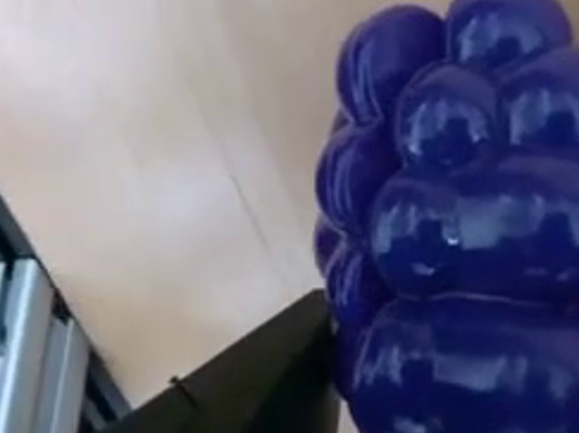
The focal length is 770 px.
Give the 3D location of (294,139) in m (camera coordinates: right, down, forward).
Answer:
(0.001, -0.013, 0.129)

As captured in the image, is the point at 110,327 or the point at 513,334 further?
the point at 110,327

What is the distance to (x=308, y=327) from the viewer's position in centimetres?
9.0

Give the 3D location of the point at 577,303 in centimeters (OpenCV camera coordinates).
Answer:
(2.7, 0.8, 7.1)

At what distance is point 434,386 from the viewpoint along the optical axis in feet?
0.23

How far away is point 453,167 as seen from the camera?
73 mm

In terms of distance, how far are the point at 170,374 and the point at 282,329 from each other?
0.323 ft

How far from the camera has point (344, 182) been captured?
0.278ft

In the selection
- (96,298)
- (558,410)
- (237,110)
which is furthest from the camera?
(96,298)

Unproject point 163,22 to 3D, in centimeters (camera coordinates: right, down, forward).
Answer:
(-2.0, -3.2, 13.2)

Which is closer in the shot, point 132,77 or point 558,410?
point 558,410

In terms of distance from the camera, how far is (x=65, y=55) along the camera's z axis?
0.487ft

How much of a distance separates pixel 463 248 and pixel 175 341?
115mm

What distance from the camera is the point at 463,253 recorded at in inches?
2.78

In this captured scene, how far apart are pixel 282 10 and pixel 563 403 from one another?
7.4 cm

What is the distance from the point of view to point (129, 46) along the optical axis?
0.454 ft

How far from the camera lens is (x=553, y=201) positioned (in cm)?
6.7

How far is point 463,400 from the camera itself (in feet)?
0.23

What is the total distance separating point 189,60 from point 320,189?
0.05 m

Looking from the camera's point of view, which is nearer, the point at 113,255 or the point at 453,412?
the point at 453,412

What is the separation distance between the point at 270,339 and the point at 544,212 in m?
0.04

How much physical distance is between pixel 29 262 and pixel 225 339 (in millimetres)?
51

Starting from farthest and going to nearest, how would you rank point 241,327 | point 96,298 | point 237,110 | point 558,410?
point 96,298
point 241,327
point 237,110
point 558,410
